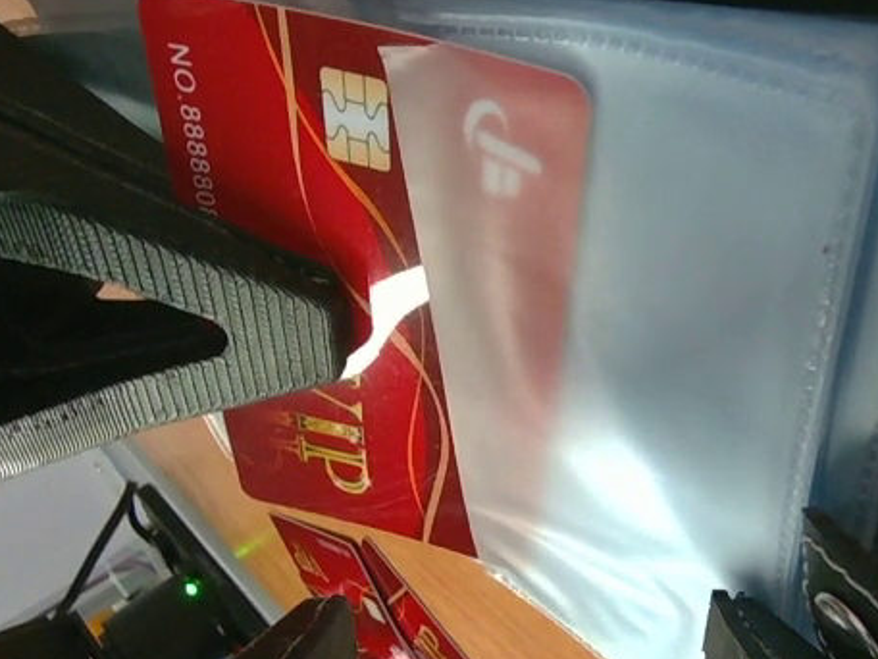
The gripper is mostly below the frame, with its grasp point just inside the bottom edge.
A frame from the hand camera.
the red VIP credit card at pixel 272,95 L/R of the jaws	left
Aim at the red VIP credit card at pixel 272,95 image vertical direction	up
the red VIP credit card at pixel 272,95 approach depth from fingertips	0.02 meters
